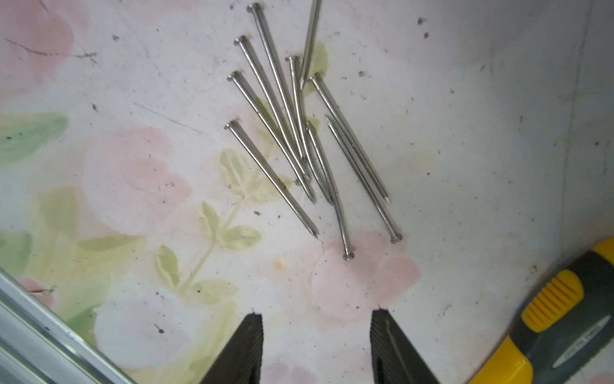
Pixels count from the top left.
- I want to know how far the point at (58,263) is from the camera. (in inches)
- 6.6 in
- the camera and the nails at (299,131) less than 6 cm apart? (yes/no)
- no
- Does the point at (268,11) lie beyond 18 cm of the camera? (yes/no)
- no
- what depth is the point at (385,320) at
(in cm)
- 8.8 cm
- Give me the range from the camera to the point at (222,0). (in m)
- 0.121 m
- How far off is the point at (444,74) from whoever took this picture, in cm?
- 12.3 cm
